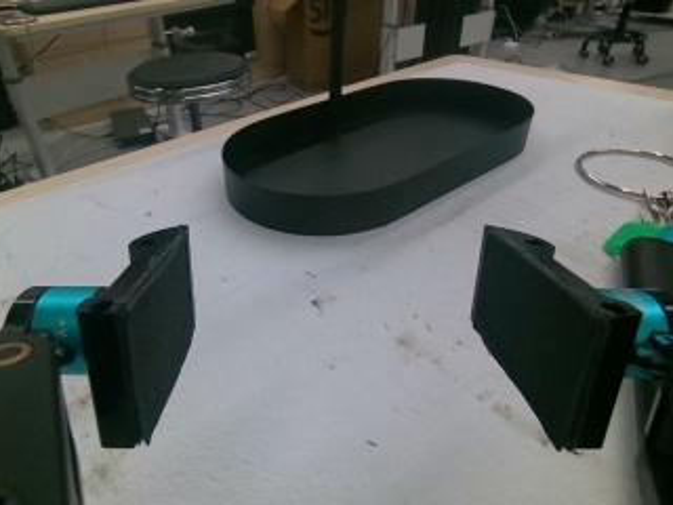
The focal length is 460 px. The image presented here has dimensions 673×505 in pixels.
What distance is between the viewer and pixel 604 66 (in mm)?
3006

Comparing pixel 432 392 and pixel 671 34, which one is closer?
pixel 432 392

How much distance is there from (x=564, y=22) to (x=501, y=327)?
4.305 meters

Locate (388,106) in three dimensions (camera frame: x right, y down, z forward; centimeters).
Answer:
(5.2, -15.2, 48.1)

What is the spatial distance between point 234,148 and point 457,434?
269 millimetres

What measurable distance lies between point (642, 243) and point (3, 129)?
2.691 m

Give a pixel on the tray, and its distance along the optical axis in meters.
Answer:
(375, 158), 0.396 meters

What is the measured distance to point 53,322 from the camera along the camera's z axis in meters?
0.074

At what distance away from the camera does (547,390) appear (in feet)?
0.288

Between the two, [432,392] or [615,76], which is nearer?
[432,392]

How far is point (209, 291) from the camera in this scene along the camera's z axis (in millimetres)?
253

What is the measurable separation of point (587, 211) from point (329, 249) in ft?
0.595

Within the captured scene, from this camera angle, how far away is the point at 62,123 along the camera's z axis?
211.0cm

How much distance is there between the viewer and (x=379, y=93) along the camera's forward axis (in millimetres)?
472

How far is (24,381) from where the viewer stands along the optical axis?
0.187 feet

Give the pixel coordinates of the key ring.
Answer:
(634, 175)

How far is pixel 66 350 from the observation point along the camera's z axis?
7.5cm

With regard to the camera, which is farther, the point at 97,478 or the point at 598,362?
the point at 97,478

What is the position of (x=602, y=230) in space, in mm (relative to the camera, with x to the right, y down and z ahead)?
(170, -14, 309)
